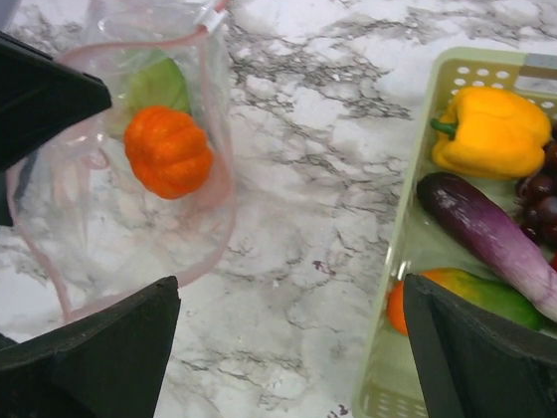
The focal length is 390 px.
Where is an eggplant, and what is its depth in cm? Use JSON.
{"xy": [460, 208], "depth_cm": 31.1}
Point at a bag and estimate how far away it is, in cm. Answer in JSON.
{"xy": [103, 235], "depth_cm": 43.9}
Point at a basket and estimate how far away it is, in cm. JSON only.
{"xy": [389, 407], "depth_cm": 30.0}
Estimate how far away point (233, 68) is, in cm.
43.6
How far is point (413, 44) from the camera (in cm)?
39.6
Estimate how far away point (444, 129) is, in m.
0.327
